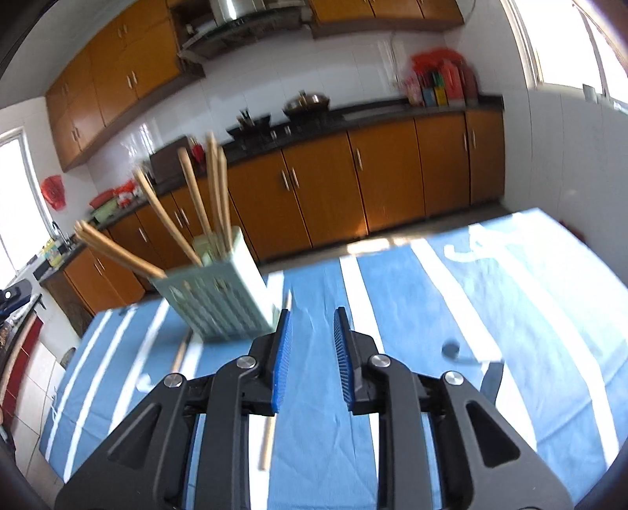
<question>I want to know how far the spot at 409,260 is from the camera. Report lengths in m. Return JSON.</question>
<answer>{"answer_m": 0.384}</answer>
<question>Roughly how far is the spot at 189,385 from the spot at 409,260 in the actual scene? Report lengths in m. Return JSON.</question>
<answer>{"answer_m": 0.379}</answer>
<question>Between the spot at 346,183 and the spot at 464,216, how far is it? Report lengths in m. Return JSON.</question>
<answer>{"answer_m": 0.910}</answer>
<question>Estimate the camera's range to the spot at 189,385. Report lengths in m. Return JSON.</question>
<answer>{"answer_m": 0.067}</answer>
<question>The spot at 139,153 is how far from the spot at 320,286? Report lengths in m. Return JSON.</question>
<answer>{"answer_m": 2.264}</answer>
